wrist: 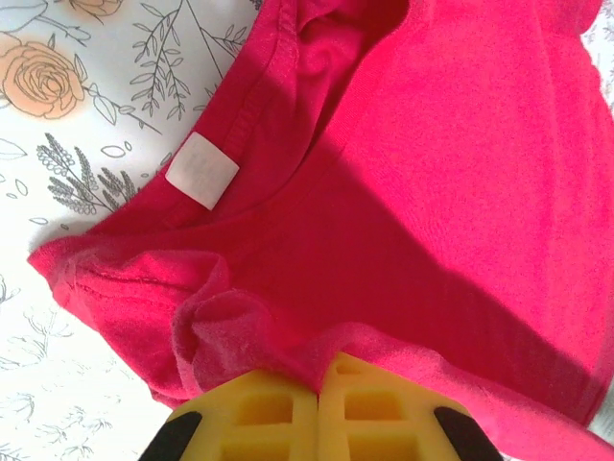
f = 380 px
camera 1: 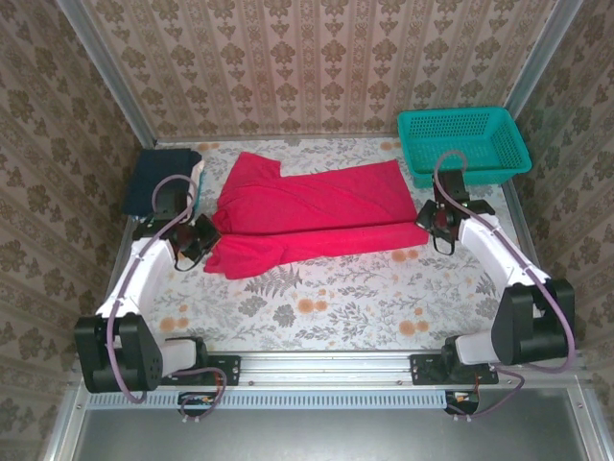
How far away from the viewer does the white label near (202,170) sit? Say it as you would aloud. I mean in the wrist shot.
seventeen centimetres
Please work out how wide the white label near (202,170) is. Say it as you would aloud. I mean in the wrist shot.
three centimetres
